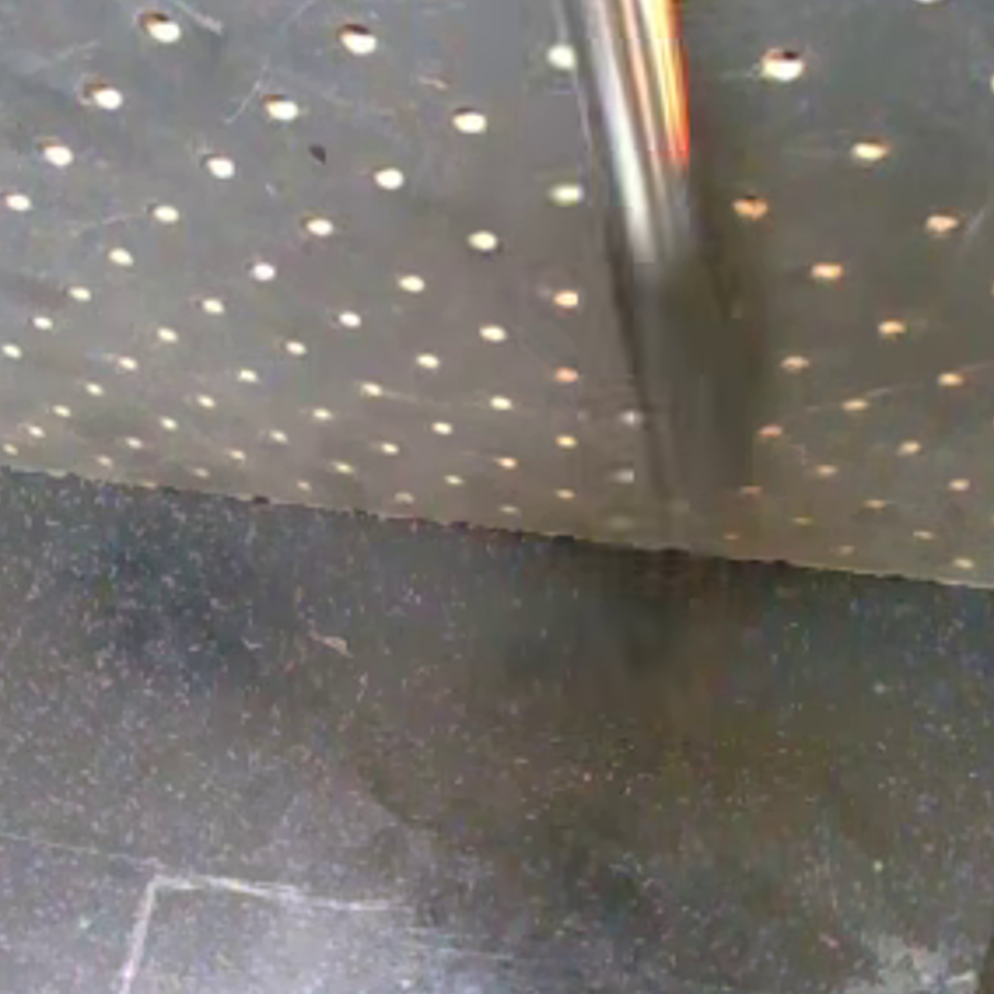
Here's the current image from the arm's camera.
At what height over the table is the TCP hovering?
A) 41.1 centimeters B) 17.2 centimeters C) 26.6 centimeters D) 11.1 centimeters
B
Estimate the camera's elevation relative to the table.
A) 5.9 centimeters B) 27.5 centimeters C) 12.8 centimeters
B
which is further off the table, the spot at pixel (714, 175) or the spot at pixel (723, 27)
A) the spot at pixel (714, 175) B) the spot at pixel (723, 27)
B
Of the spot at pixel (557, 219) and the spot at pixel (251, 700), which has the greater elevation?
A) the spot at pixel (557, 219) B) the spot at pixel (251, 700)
A
